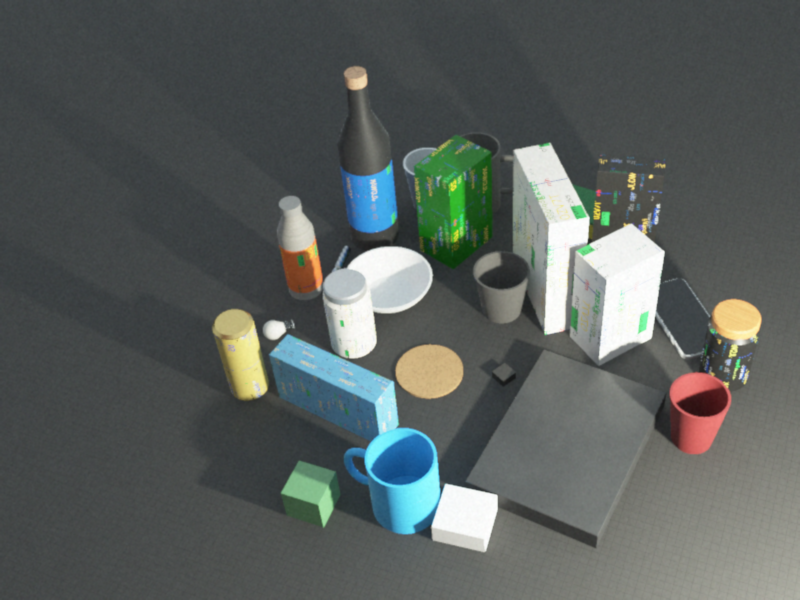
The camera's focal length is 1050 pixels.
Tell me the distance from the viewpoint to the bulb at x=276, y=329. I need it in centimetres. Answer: The camera sees the bulb at x=276, y=329 at a depth of 150 cm.
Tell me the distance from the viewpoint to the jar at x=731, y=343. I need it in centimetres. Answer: The camera sees the jar at x=731, y=343 at a depth of 132 cm.
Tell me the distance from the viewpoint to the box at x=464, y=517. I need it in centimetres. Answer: The camera sees the box at x=464, y=517 at a depth of 125 cm.
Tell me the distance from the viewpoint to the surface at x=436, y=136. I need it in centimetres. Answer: The camera sees the surface at x=436, y=136 at a depth of 182 cm.
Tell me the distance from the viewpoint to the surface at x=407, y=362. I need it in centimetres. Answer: The camera sees the surface at x=407, y=362 at a depth of 146 cm.
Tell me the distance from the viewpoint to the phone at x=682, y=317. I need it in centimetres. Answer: The camera sees the phone at x=682, y=317 at a depth of 148 cm.
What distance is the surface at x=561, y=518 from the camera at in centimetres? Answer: In this image, the depth of the surface at x=561, y=518 is roughly 124 cm.
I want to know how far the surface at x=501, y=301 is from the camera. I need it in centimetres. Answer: The surface at x=501, y=301 lies at roughly 146 cm from the camera.
